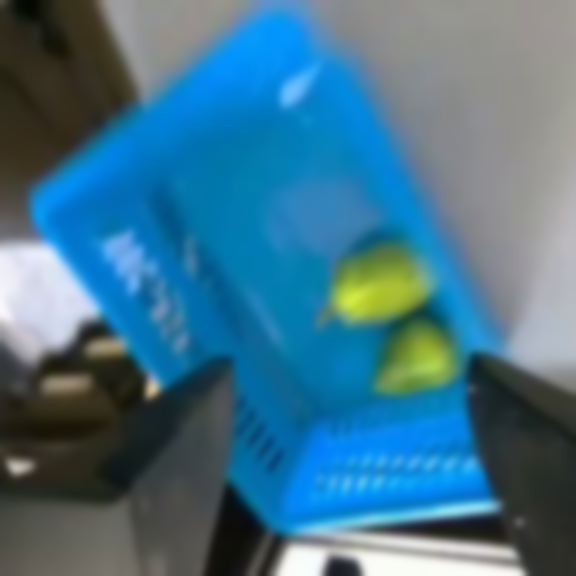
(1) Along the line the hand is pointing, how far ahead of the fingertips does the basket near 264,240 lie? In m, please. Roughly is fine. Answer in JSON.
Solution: {"answer_m": 0.12}
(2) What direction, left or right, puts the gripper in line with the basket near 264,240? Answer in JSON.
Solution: {"answer": "left"}
